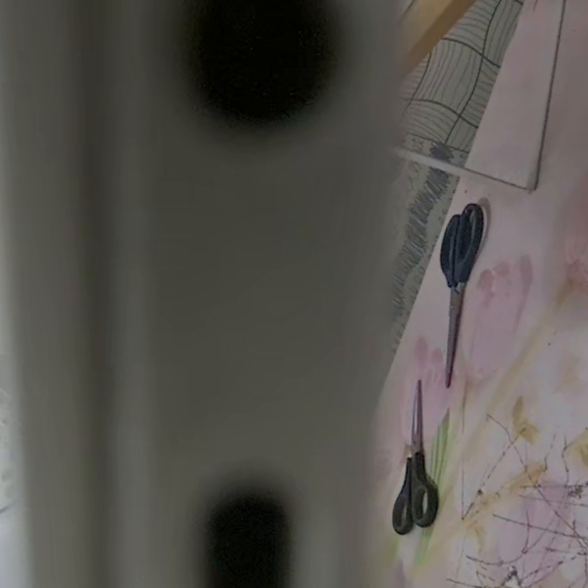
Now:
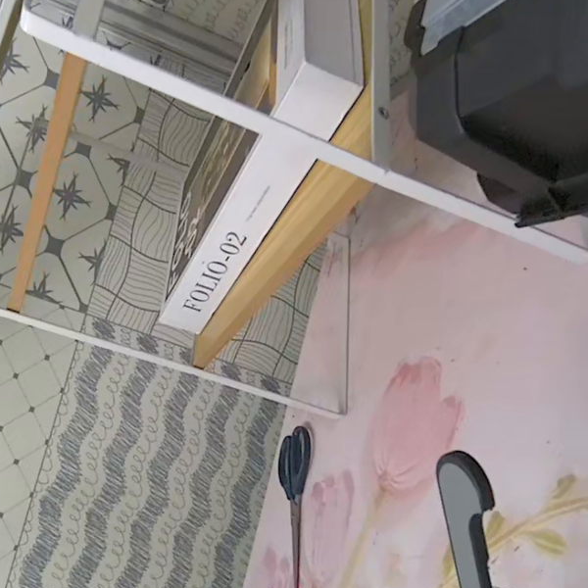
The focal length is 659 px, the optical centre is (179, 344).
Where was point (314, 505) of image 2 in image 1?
[479, 294]
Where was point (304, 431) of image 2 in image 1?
[477, 210]
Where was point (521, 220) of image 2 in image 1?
out of view
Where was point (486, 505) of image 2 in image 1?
out of view
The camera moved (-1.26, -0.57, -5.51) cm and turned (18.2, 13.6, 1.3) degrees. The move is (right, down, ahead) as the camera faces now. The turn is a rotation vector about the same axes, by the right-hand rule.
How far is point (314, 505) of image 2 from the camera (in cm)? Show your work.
Match in image 1: (479, 294)
Lens distortion: small, but non-square pixels can throw off triangulation
Depth by eye ≈ 65.1 cm
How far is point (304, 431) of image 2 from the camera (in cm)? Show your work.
Match in image 1: (477, 210)
Lens distortion: small, but non-square pixels can throw off triangulation
Depth by eye ≈ 70.3 cm
